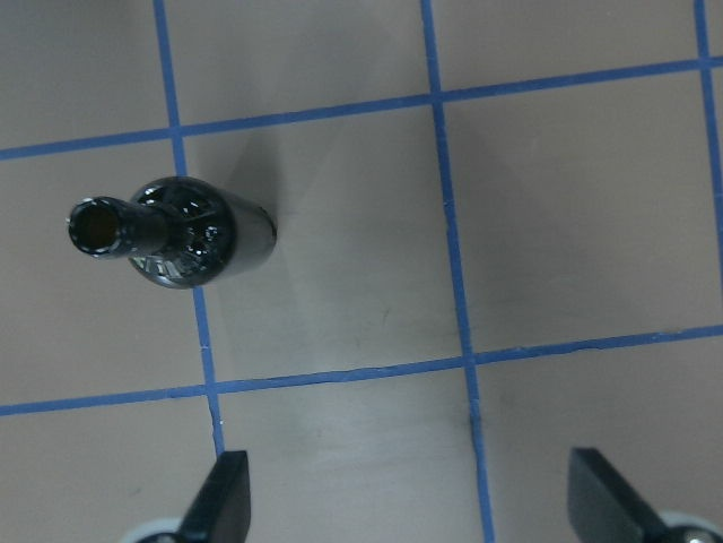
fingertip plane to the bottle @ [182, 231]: 15 cm
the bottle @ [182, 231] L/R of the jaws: left
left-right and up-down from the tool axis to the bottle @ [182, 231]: left by 12 cm; up by 7 cm
